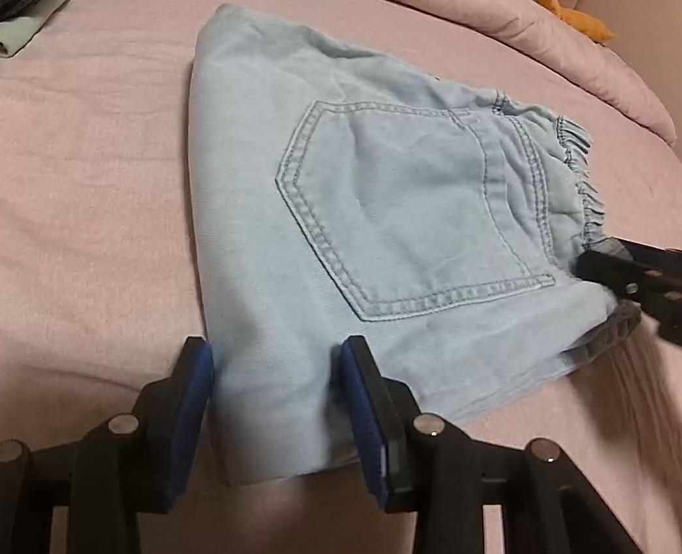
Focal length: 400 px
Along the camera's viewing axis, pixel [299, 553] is 4 in out.
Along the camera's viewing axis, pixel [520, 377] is 6 in out.
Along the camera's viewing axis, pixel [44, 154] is 5 in out.
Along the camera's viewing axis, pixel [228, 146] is 5 in out.
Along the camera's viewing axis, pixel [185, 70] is 7 in out.
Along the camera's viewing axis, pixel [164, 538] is 3 in out.
